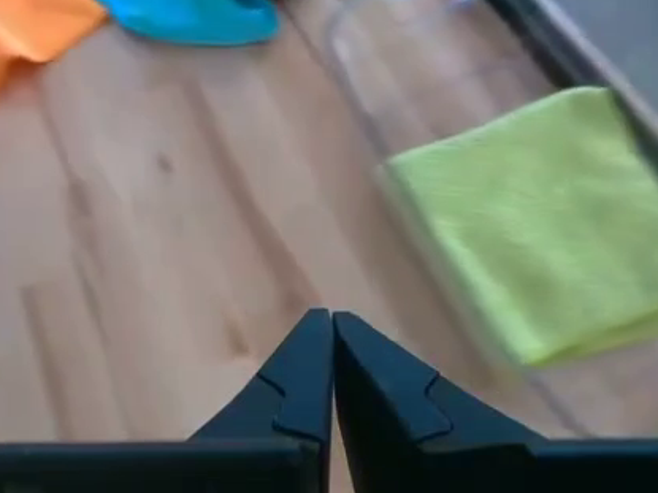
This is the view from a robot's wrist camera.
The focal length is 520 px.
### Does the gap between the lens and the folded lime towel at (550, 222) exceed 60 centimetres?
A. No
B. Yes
A. No

